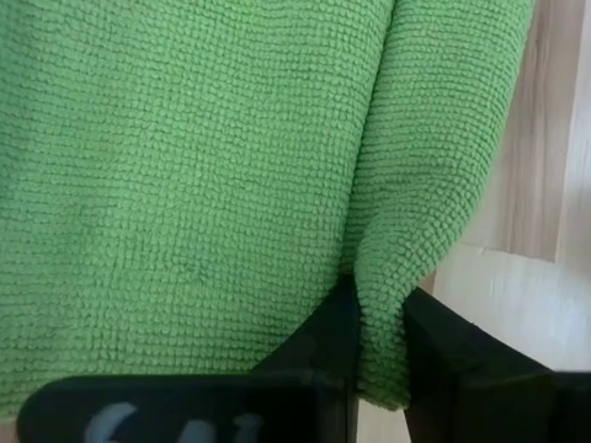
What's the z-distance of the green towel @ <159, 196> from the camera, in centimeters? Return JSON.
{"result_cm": 10.0}
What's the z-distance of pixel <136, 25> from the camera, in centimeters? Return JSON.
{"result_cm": 10.1}
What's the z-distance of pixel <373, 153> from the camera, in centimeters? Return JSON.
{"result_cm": 10.5}
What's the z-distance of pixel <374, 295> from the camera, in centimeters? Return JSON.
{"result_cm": 8.8}
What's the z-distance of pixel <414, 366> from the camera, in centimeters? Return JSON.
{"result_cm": 8.1}
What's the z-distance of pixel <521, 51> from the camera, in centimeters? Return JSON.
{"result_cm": 10.6}
